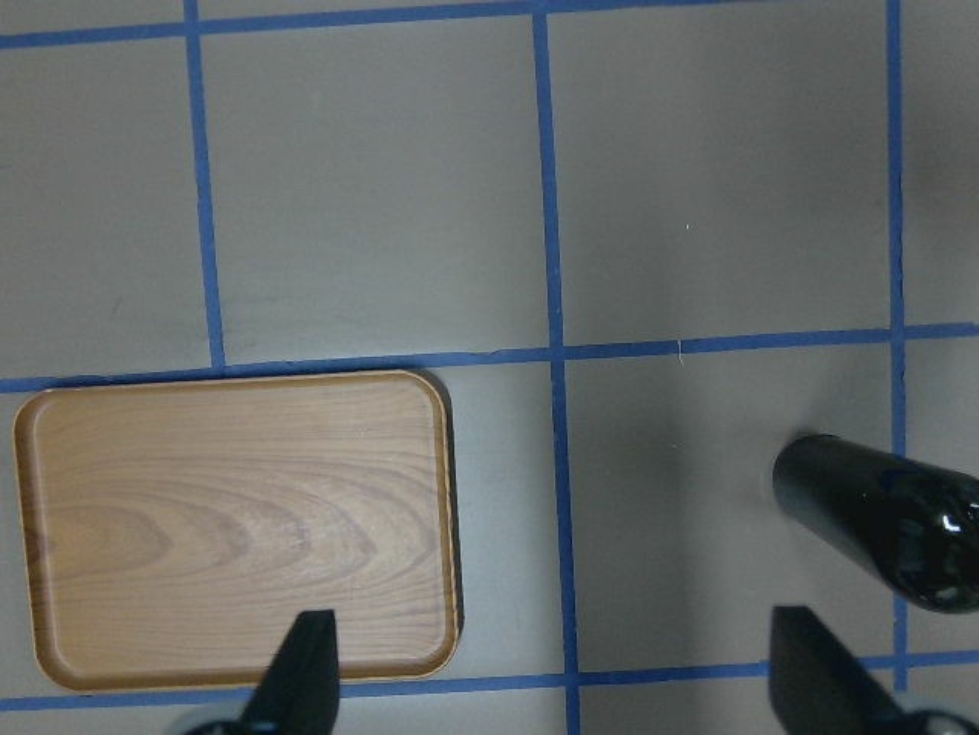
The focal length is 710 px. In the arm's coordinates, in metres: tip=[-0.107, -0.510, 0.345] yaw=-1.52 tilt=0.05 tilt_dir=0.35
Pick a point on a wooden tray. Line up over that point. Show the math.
Wooden tray: pixel (205, 512)
Spot straight below the gripper: (518, 422)
Error right in the picture ≈ -0.228 m
Error up in the picture ≈ -0.062 m
Picture right, in the arm's axes = (cos(yaw), sin(yaw)) = (cos(-1.52), sin(-1.52)) = (0.051, -0.999)
Picture up, in the arm's axes = (-sin(yaw), cos(yaw)) = (0.999, 0.051)
Move = error right × picture right + error up × picture up = -0.228 × (0.051, -0.999) + (-0.062) × (0.999, 0.051) = (-0.074, 0.225) m
Target = tip + move = (-0.107, -0.510) + (-0.074, 0.225) = (-0.181, -0.285) m
Distance to move = √((-0.074)² + 0.225²) = 0.237 m
Already lined up (within 0.02 m)? 0.237 ≥ 0.02, so no
